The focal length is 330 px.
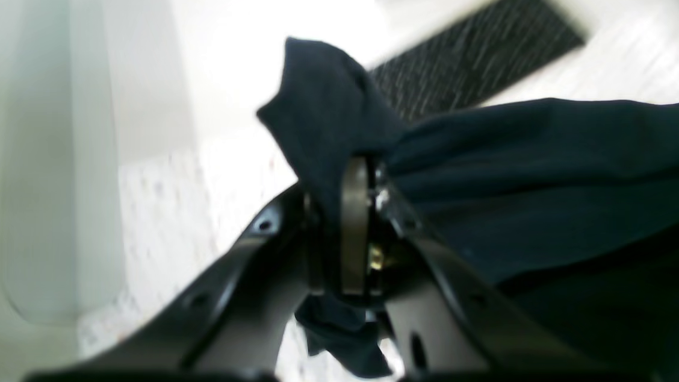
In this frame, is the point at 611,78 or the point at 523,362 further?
the point at 611,78

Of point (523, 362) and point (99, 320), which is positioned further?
point (99, 320)

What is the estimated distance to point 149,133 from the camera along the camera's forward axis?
0.48 m

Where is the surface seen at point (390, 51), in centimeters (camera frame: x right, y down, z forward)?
(7.1, -19.5, 45.8)

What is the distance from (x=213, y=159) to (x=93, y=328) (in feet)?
0.81

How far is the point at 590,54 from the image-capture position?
0.41 metres

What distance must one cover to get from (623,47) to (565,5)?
96 millimetres

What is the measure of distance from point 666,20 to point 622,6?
0.05 metres

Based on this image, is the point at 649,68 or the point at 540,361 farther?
the point at 649,68

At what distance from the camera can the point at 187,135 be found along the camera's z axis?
0.47m

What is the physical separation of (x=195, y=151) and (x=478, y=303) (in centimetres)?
46.1

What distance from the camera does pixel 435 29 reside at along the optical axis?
460 millimetres

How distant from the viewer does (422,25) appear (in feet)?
1.53

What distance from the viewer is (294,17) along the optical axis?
0.52 meters

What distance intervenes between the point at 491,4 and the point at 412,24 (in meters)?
0.11

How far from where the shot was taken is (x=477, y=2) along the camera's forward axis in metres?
0.47

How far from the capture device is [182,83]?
0.51 meters

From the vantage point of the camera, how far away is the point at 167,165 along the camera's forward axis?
45.5 cm

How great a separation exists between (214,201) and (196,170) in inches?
2.24

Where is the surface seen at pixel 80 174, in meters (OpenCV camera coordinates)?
(-0.377, -0.024, 0.476)

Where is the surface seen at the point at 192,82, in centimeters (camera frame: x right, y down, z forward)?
(-22.5, -16.6, 50.3)
